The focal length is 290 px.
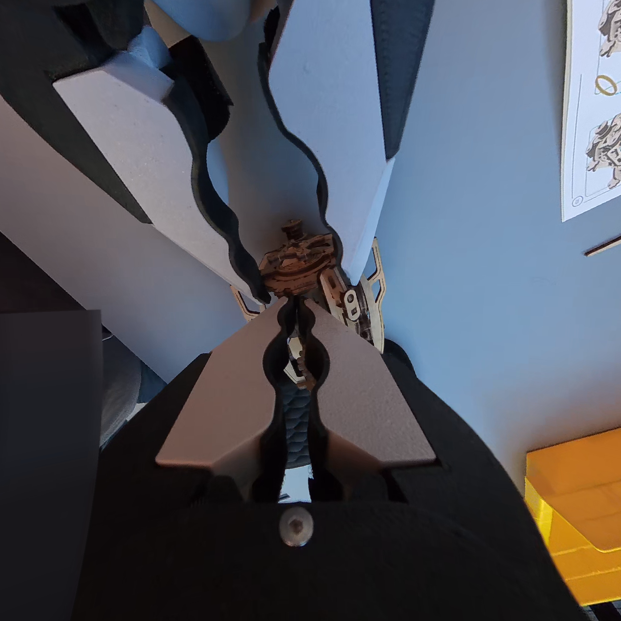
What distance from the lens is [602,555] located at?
0.392 m

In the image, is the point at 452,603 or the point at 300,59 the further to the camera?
the point at 300,59

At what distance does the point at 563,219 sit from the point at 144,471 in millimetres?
265

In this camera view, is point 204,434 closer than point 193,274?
Yes

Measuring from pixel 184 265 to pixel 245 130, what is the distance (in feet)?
0.292

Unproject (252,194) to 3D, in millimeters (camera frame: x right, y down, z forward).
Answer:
(-35, -68, 175)

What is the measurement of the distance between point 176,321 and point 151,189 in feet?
0.472

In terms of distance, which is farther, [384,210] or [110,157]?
[384,210]

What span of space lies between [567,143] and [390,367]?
186 millimetres

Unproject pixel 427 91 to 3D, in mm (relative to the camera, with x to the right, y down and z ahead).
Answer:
(59, -112, 158)

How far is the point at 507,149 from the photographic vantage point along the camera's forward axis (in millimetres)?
176

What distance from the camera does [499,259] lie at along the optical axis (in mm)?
214

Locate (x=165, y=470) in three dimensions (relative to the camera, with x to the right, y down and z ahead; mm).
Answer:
(-32, 34, 60)

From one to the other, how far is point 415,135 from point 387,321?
124 millimetres

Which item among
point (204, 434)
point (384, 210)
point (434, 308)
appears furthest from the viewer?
point (434, 308)

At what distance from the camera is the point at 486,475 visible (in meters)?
0.062

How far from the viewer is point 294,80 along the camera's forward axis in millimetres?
71

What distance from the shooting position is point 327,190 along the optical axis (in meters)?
0.094

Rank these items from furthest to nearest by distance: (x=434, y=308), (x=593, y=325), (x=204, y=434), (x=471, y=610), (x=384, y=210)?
1. (x=593, y=325)
2. (x=434, y=308)
3. (x=384, y=210)
4. (x=204, y=434)
5. (x=471, y=610)

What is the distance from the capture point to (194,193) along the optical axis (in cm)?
9.1

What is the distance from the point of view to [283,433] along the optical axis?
8.0 cm

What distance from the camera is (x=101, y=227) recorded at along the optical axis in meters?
0.175

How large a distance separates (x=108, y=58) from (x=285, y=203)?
11.3cm
